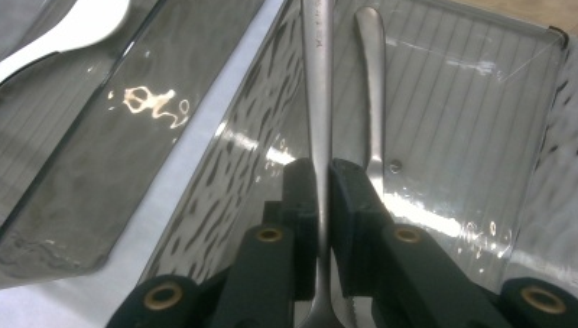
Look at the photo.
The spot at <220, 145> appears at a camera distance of 12.5 centimetres.
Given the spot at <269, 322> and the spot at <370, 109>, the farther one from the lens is the spot at <370, 109>.
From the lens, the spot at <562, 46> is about 19.7 centimetres away.
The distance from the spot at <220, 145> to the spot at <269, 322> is 8.8 centimetres.
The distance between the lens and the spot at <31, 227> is 12.7 centimetres.
